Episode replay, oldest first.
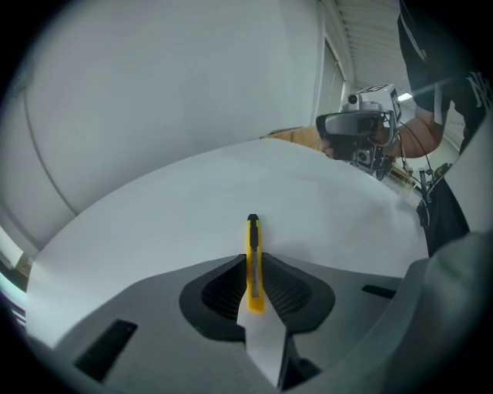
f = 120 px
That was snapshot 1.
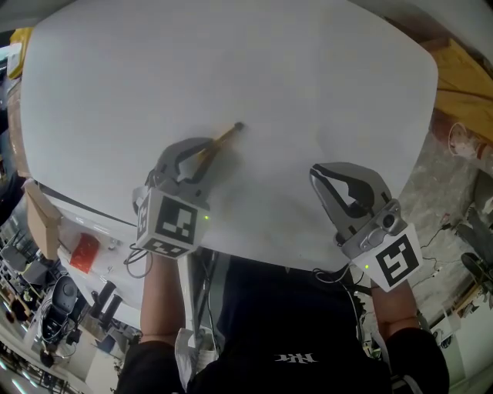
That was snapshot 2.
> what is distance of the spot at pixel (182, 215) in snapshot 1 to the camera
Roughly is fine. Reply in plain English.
That's 16 cm.
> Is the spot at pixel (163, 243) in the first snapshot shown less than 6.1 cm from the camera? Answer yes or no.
No.
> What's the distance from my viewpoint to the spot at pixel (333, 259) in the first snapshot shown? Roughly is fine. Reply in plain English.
The spot at pixel (333, 259) in the first snapshot shown sits about 11 cm away.
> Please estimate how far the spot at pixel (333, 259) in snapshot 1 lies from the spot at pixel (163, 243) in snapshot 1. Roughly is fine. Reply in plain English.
About 21 cm.
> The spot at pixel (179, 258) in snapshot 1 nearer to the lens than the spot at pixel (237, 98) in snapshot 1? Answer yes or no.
Yes.
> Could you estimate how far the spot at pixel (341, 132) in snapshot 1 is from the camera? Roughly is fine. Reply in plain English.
12 cm, roughly.
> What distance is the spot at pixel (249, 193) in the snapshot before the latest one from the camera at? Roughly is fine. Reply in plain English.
Approximately 20 cm.
